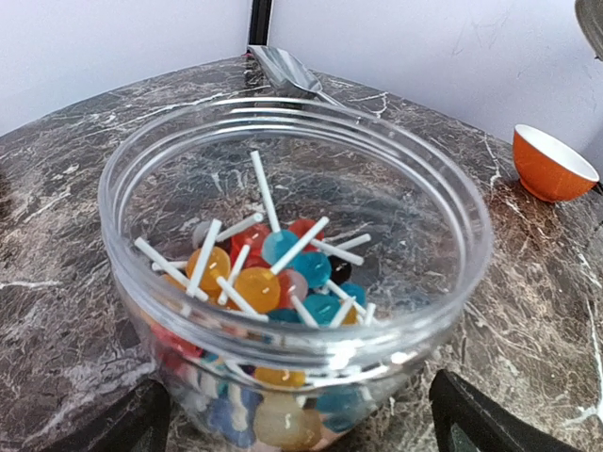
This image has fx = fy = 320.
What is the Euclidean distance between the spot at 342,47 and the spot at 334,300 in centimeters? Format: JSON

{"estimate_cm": 58.8}

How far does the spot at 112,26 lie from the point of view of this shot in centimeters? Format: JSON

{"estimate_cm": 34.7}

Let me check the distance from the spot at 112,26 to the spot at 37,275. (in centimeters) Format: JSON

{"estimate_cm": 38.9}

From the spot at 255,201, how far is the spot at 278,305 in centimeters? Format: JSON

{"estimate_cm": 12.5}

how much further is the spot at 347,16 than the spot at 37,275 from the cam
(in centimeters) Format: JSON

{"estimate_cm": 37.5}

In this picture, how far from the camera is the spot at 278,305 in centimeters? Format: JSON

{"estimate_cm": 10.3}

